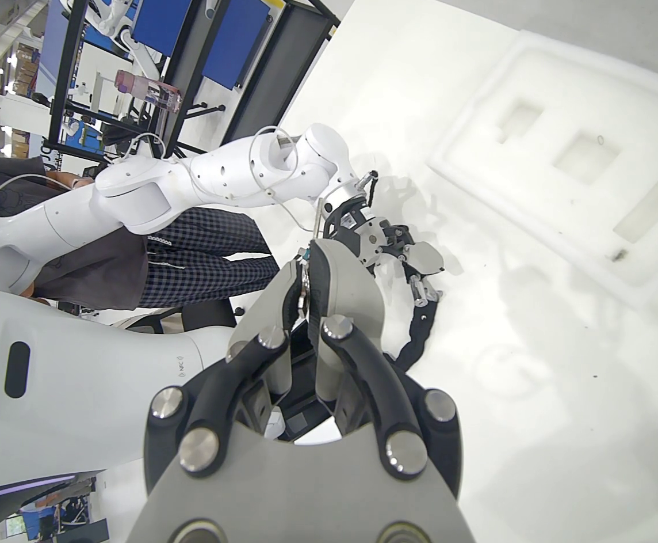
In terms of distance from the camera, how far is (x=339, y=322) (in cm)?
9.3

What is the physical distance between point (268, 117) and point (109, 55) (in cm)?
554.1

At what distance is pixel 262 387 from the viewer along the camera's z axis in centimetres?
8.4

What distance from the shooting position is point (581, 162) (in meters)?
0.308

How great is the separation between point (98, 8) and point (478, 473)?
3410 millimetres

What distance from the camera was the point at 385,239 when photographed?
38.5 centimetres

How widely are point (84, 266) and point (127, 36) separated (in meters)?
2.851

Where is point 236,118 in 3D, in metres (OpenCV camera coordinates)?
(-0.478, -0.777, 1.340)

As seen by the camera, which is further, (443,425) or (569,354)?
(569,354)

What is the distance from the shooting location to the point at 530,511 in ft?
1.130

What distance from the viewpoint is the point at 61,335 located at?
1.180 feet

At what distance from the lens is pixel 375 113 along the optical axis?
0.528 m

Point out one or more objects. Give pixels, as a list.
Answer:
- key [302,297]

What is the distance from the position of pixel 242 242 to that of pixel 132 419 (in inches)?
28.82

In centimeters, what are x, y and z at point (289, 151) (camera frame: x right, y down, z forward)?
(-6.2, -17.8, 40.2)

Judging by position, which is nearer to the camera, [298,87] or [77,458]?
[77,458]

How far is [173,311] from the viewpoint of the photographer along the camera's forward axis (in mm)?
1508

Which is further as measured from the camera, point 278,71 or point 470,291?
point 278,71
